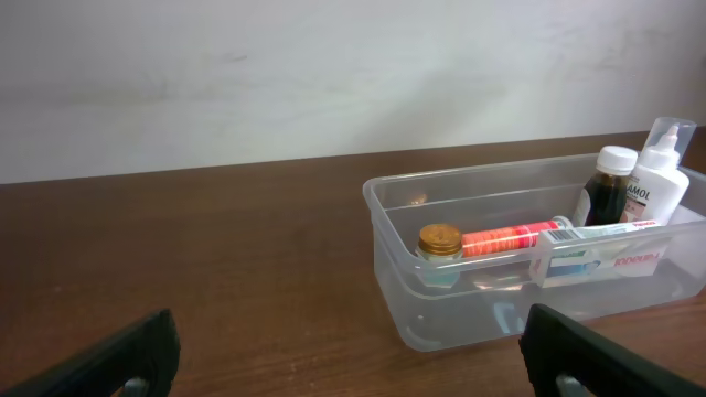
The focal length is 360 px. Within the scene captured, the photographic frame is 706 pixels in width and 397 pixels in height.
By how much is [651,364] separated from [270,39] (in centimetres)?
55.9

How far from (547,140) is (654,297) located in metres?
0.436

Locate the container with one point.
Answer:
(397, 281)

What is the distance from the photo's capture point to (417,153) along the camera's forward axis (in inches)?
24.96

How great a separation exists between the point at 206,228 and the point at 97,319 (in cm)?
14.9

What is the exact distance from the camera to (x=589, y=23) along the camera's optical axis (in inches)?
23.62

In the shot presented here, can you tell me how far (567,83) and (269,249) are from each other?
1.984 feet

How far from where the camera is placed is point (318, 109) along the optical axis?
586 mm

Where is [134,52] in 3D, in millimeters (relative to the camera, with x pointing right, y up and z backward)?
(-309, 206, -497)

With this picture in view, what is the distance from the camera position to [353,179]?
0.551 meters

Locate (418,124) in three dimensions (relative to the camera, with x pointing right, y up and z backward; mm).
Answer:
(113, 133, -633)

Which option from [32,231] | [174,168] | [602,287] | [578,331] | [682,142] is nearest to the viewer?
[578,331]

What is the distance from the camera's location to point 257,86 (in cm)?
55.1

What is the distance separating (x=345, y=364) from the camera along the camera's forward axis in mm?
277

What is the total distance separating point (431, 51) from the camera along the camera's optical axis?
0.574 m

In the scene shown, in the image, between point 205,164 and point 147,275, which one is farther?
point 205,164

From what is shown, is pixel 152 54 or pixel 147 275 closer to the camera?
pixel 147 275

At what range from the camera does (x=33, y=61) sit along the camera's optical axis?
479mm
